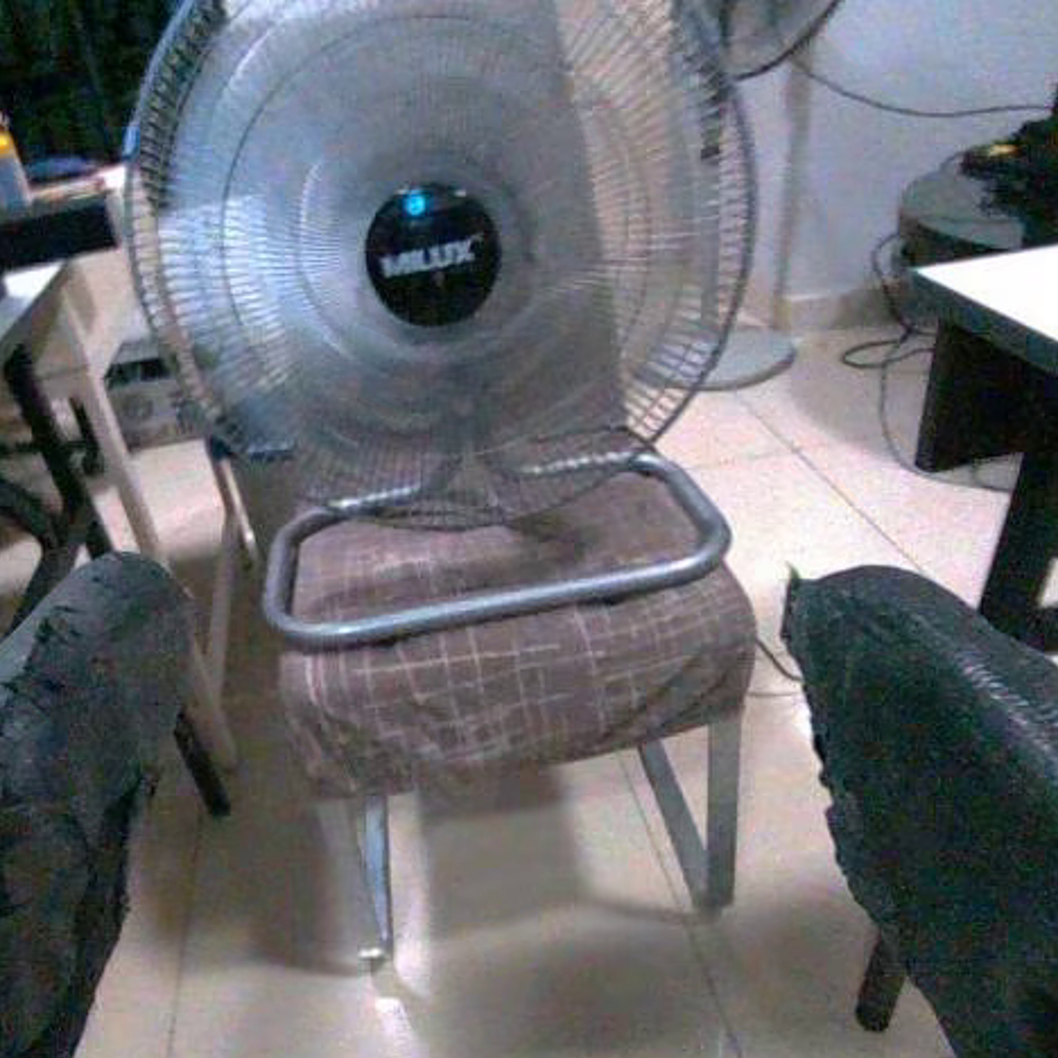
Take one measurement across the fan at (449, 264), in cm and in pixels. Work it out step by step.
Real size ≈ 44.0 cm
Edges: (134, 264), (747, 264)
Apparent size = 747 − 134 = 613 px
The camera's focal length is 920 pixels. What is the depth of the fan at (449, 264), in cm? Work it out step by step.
Distance = focal length × real size / apparent size = 920 × 44.0 / 613 = 66.0 cm
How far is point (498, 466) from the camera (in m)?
0.751
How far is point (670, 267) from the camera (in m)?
0.635
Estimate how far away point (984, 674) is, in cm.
7.2
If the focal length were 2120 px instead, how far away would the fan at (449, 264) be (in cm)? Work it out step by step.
Distance = focal length × real size / apparent size = 2120 × 44.0 / 613 = 152.2 cm
